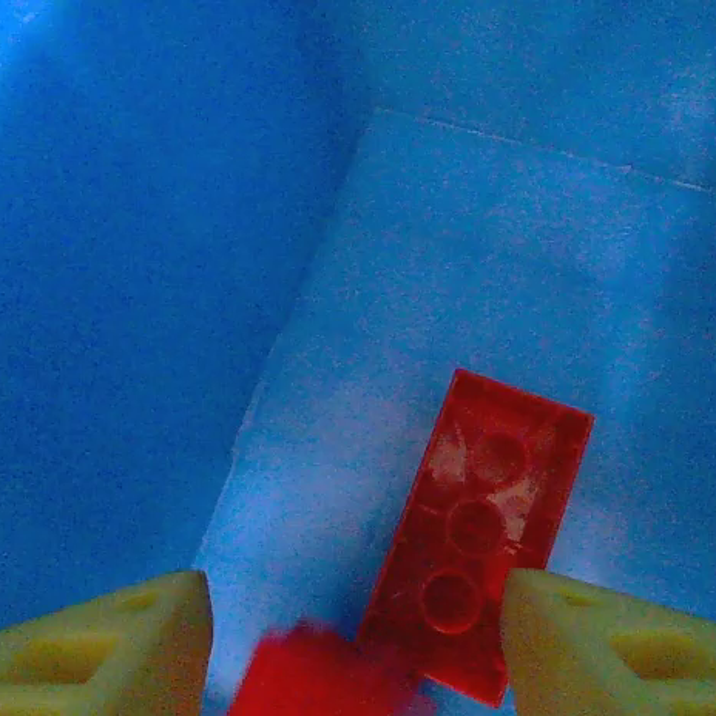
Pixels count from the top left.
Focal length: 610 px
<question>If the flat red brick at 476,533 gets towed away from the middle of the image, which side goes last, right or left?
Options: right | left</question>
<answer>left</answer>
<question>In a horizontally flipped copy of this image, which side of the flat red brick at 476,533 would the blurred red brick at 314,692 be on, right or left?
Options: left | right</question>
<answer>right</answer>
